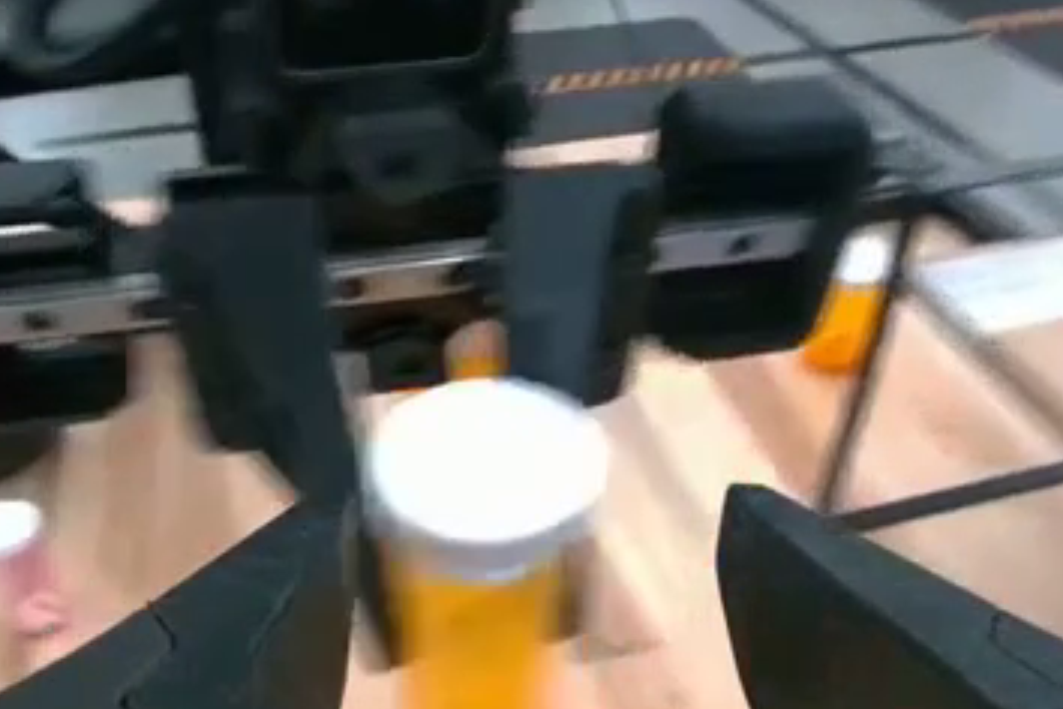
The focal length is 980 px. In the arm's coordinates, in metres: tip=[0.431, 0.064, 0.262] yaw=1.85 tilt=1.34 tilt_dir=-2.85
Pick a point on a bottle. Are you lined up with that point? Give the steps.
Bottle: pixel (472, 629)
Going straight down, the gripper lands at: (545, 530)
Gap right in the picture ≈ -0.009 m
Gap up in the picture ≈ -0.003 m
Picture right, in the arm's axes = (cos(yaw), sin(yaw)) = (cos(1.85), sin(1.85)) = (-0.276, 0.961)
Picture up, in the arm's axes = (-sin(yaw), cos(yaw)) = (-0.961, -0.276)
Move = gap right × picture right + gap up × picture up = -0.009 × (-0.276, 0.961) + (-0.003) × (-0.961, -0.276) = (0.005, -0.008) m
Goal = tip + move = (0.431, 0.064) + (0.005, -0.008) = (0.436, 0.056) m
Length of the move = √(0.005² + (-0.008)²) = 0.009 m
Lined up (within 0.02 m)? 0.009 < 0.02, so yes
